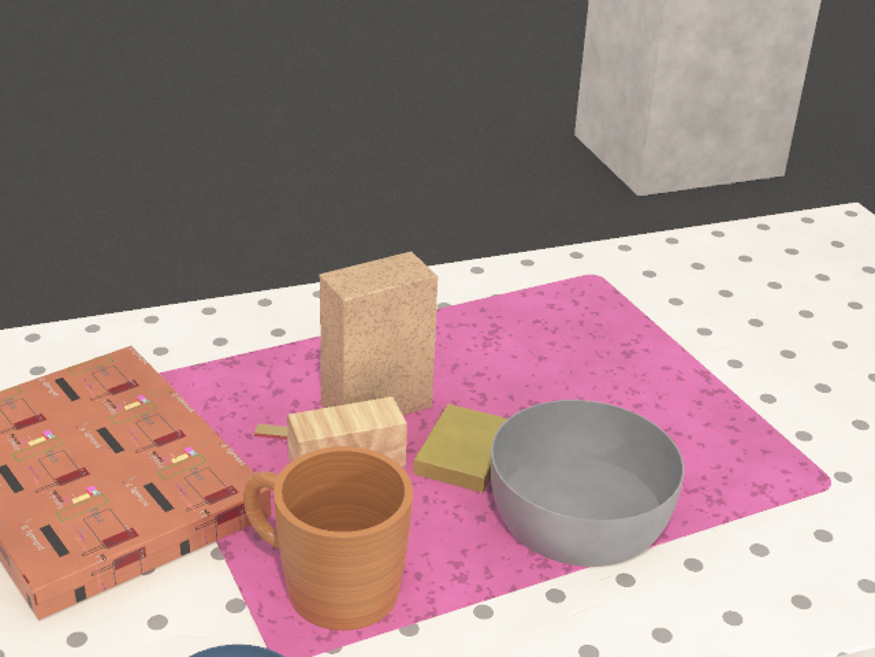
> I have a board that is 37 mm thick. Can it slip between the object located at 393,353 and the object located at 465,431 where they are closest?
no
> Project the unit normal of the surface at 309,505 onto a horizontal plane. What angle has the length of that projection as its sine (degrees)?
86 degrees
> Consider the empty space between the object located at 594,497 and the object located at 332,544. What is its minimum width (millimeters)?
73 mm
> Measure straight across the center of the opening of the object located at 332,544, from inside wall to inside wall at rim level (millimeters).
73 mm
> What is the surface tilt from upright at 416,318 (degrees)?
0 degrees
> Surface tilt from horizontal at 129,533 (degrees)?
0 degrees
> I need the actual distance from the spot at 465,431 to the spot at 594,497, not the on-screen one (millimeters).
104 mm
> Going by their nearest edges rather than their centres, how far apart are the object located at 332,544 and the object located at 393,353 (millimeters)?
116 mm
